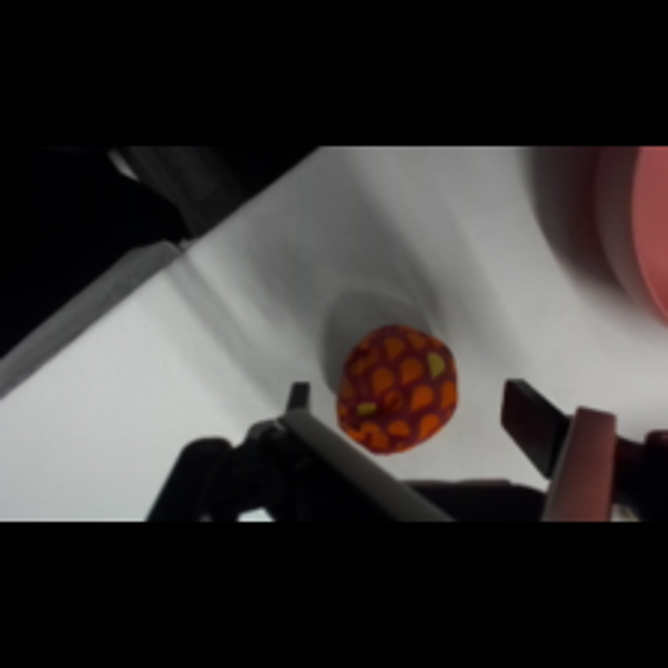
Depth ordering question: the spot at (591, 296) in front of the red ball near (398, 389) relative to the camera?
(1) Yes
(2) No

(2)

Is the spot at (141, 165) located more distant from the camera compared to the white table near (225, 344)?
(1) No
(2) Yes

(2)

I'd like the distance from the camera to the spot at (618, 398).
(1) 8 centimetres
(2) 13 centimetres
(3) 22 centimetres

(3)

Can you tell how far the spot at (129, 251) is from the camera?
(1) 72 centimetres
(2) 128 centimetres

(1)

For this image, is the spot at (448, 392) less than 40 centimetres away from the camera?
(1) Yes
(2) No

(1)

